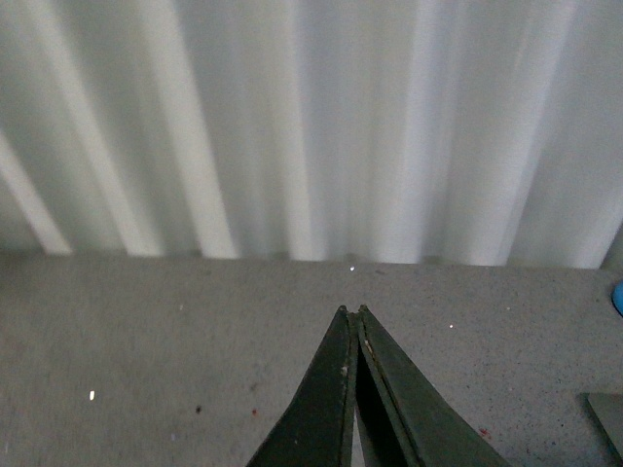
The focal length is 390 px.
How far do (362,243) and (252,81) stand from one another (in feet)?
0.967

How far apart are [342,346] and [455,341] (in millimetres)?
458

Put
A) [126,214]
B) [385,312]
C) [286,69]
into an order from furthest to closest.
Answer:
[126,214] → [385,312] → [286,69]

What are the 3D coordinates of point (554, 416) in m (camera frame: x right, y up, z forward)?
(0.250, -0.183, 0.396)

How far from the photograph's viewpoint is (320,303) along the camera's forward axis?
0.574 meters

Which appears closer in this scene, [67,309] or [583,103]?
[583,103]

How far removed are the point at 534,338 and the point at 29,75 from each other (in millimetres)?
728

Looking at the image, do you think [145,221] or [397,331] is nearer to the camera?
[397,331]

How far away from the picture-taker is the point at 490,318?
51.7cm

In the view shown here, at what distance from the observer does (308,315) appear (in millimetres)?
553

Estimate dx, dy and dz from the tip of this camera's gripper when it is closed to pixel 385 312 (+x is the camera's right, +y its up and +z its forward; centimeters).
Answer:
(9.5, -8.2, 44.2)

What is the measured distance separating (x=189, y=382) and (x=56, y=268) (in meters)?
0.384

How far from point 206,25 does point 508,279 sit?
1.760 feet

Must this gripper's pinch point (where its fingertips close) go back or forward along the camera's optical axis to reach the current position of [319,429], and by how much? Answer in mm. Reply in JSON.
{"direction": "back", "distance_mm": 40}

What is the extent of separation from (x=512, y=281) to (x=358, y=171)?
282mm

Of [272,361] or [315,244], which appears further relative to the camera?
[315,244]

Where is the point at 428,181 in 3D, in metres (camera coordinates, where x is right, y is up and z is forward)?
(0.170, 0.083, 0.561)

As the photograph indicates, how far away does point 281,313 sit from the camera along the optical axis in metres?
0.562

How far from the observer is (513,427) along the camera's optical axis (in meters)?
0.391

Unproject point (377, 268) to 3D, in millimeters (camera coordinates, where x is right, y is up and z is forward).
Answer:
(107, -47, 631)

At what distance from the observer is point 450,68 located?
1.541ft

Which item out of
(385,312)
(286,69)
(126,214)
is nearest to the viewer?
(286,69)

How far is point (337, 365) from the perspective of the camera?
0.076m

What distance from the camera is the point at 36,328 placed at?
560 millimetres

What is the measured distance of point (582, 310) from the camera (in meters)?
0.515

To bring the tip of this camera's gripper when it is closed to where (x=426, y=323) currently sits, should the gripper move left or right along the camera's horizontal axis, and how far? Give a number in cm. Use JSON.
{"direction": "right", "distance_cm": 14.6}

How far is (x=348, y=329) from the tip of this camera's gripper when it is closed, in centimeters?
1.5
